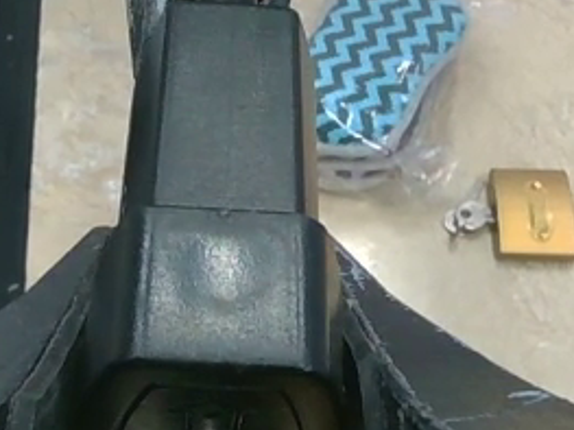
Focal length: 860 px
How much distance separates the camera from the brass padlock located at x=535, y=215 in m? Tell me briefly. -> 0.517 meters, roughly.
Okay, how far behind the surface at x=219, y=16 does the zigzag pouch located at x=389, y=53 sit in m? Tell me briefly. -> Estimated 0.416 meters.
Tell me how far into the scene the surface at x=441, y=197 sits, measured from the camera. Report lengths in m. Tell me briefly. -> It's about 0.538 meters away.
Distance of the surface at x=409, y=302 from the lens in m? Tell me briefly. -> It's roughly 0.506 meters from the lens.
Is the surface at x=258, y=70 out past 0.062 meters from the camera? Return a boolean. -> True
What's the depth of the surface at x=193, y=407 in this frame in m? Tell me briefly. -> Maybe 0.087 meters.
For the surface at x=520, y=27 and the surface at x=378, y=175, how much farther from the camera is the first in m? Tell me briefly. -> 0.080 meters, approximately.
